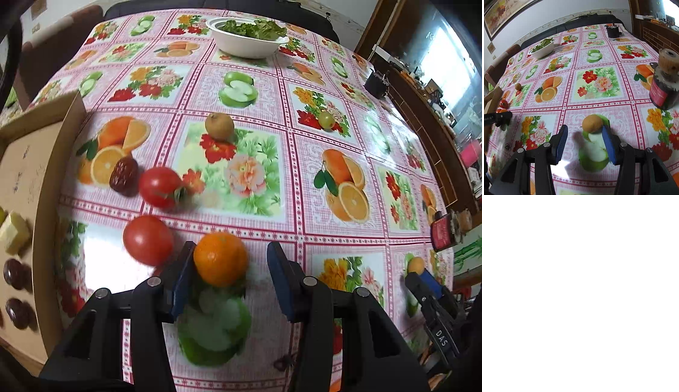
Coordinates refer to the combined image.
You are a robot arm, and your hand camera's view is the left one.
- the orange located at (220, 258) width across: 33 millimetres.
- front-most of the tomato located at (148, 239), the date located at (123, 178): The tomato.
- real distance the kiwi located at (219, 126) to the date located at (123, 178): 91 millimetres.
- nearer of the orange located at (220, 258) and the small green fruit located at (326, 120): The orange.
